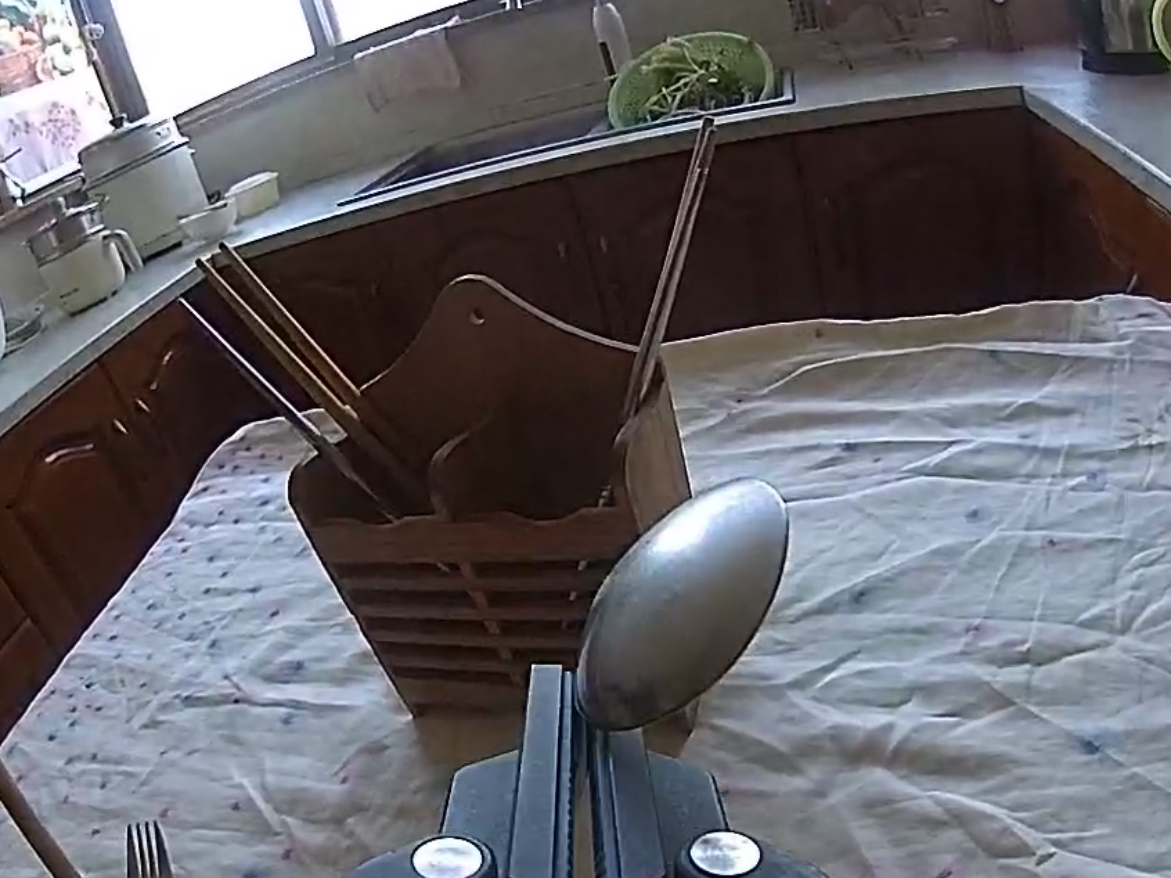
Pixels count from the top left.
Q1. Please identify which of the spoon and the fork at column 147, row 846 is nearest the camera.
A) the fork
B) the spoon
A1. B)

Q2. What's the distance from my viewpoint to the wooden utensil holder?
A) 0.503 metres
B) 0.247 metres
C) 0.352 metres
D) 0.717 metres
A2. C)

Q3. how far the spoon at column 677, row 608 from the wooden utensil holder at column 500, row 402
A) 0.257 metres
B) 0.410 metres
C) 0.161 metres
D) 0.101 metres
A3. A)

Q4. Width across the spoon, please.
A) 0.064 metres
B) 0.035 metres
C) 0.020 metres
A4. C)

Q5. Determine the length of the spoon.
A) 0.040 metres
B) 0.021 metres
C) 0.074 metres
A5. A)

